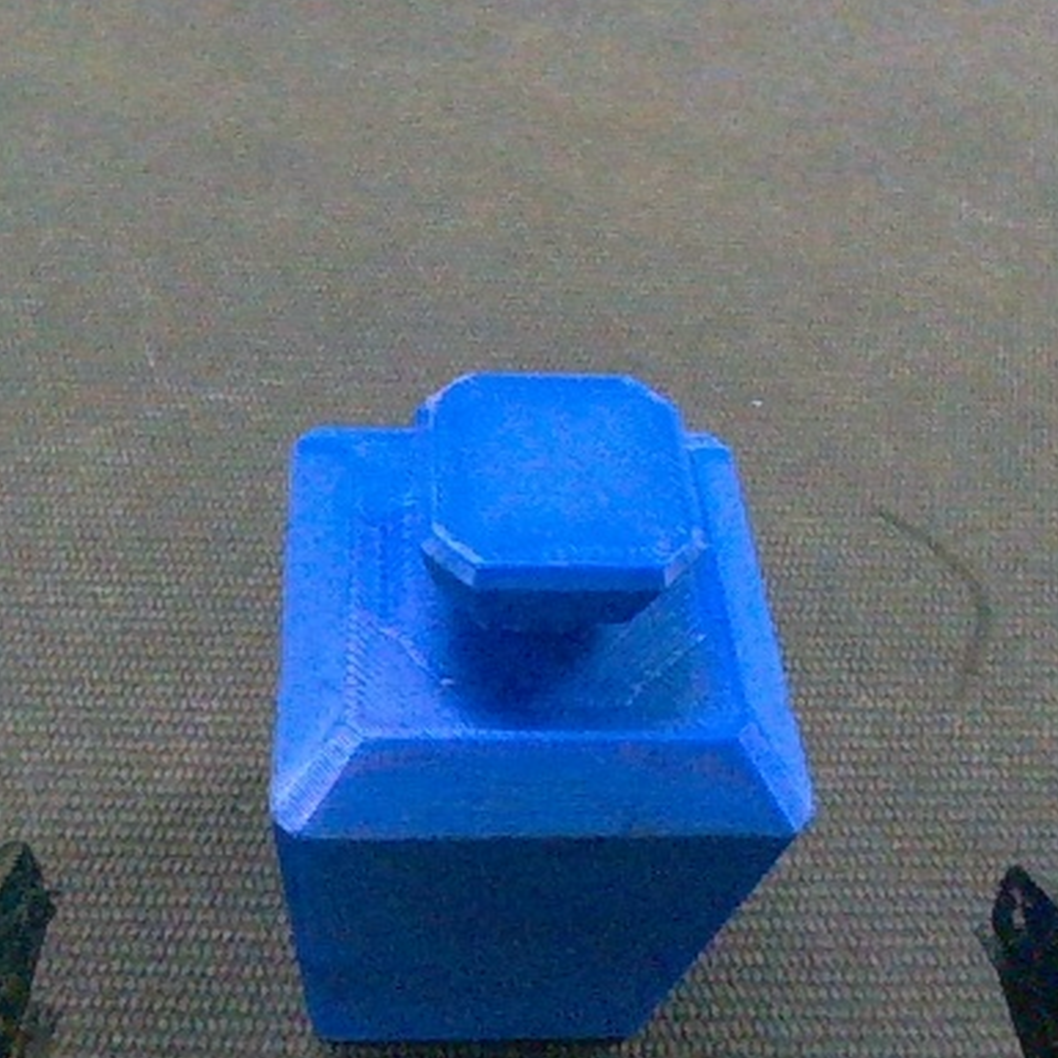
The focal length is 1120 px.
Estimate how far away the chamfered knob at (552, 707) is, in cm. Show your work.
Real size ≈ 4.3 cm
Endpoints: (278, 707), (790, 707)
Size in the image = 790 − 278 = 512 px
Depth = focal length × real size ÷ size in the image = 1120 × 4.3 ÷ 512 = 9.4 cm
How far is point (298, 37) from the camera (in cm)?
30.9
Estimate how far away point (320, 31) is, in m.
0.31
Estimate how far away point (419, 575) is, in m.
0.10
